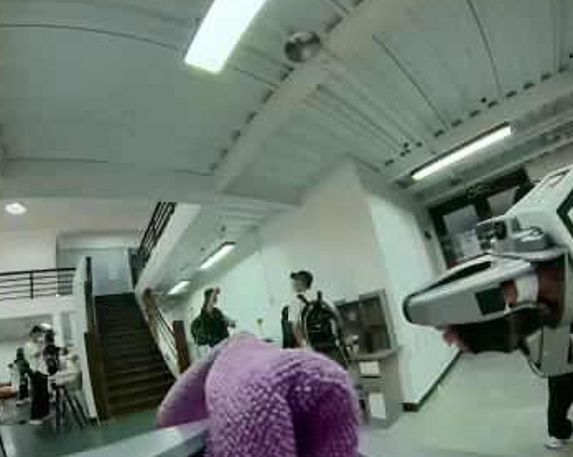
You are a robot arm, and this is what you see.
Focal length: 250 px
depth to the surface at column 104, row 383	2.81 metres
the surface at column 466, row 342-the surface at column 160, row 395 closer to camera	The surface at column 466, row 342
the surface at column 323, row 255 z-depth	3.04 metres
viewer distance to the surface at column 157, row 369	3.47 metres
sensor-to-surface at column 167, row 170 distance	2.32 metres
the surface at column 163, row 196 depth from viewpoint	2.26 metres
